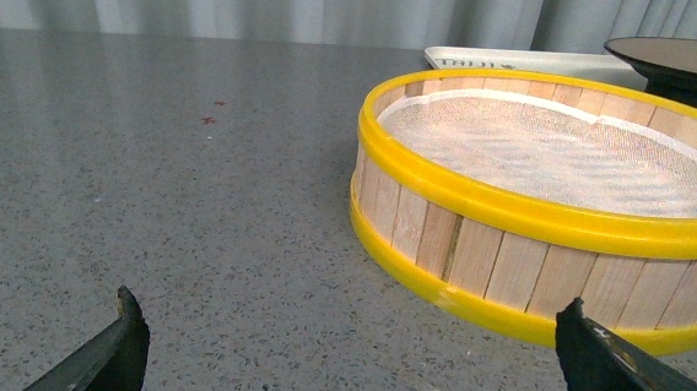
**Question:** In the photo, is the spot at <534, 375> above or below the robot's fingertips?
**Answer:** below

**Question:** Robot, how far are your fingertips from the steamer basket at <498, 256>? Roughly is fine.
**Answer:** 13 cm

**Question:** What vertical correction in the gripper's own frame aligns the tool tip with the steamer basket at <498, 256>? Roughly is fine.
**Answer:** down 5 cm

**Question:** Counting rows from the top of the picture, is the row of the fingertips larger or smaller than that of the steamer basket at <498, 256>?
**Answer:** larger

